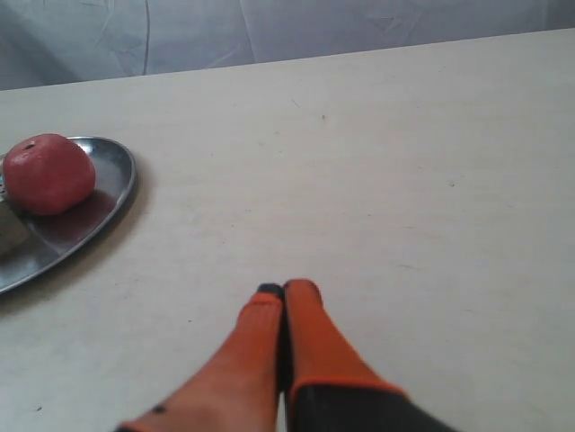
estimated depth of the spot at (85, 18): 85.4 cm
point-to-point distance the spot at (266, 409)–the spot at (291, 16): 79.6 cm
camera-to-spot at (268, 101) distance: 59.0 cm
